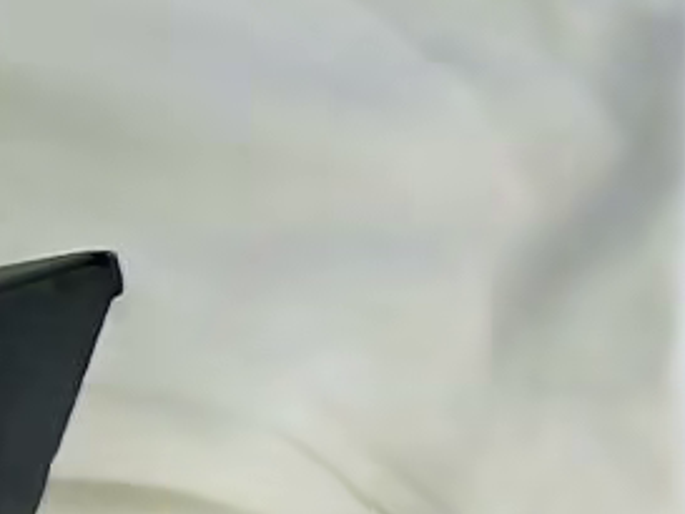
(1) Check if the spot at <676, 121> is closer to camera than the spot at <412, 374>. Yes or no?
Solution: no
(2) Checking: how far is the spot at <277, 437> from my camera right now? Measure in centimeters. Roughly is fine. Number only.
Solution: 17
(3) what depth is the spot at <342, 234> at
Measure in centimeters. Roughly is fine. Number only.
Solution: 19
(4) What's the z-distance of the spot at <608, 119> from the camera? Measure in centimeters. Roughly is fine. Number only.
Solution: 24
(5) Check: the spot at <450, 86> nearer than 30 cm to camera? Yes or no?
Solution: yes
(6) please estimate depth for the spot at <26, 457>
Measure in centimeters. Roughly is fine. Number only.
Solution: 9
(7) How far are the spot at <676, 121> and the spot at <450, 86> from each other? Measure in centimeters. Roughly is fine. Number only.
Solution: 10
